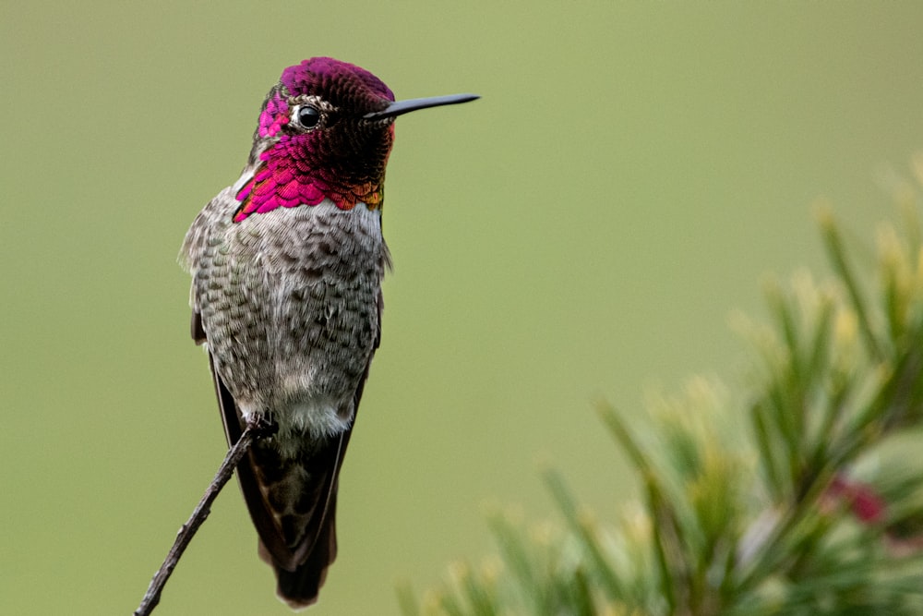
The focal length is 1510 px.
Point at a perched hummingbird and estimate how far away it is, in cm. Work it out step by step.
Position in the image: (298, 301)
Edge pixels: (280, 597), (320, 57)
Size in the image = √((320 - 280)² + (597 - 57)²) = 541 px
Real size ≈ 8.6 cm
Distance = focal length · real size / size in the image = 1510 · 8.6 / 541 = 24.0 cm
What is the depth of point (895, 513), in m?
0.197
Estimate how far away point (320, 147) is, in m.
0.234
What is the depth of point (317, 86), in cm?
22.9
